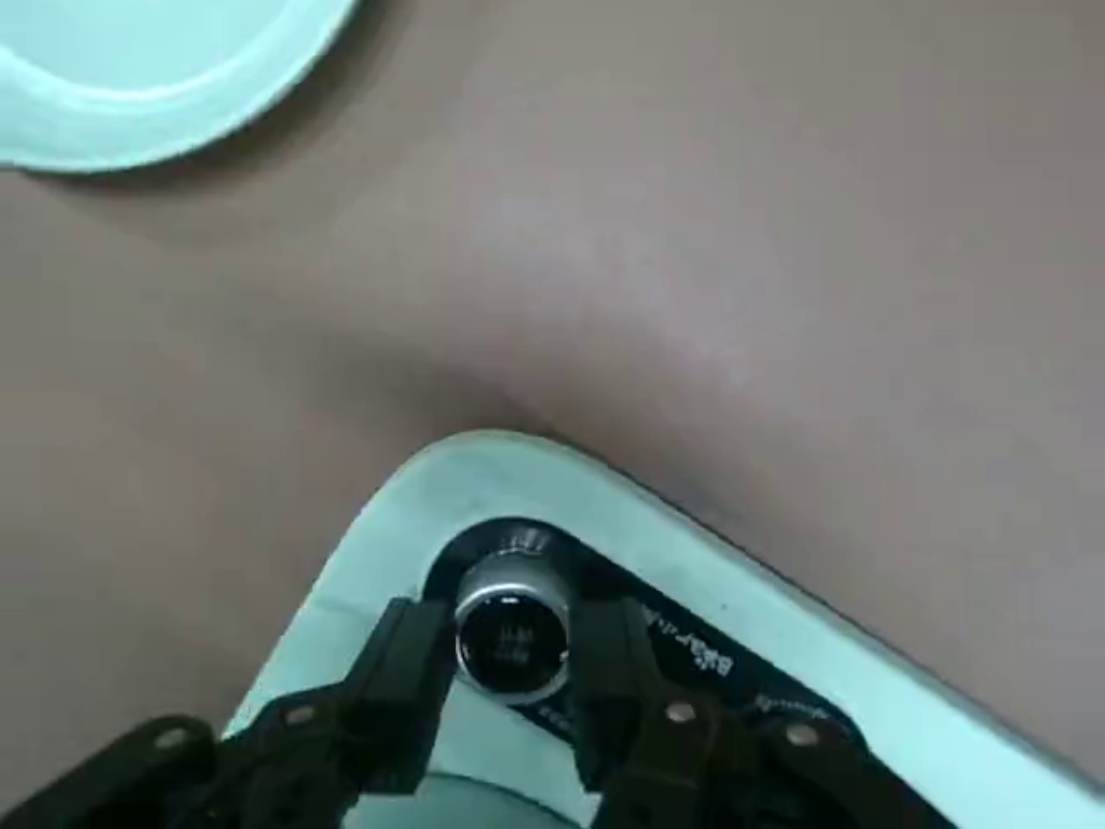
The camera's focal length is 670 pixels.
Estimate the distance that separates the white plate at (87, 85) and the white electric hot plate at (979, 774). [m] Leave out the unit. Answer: 0.334
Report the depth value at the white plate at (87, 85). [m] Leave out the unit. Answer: 0.210
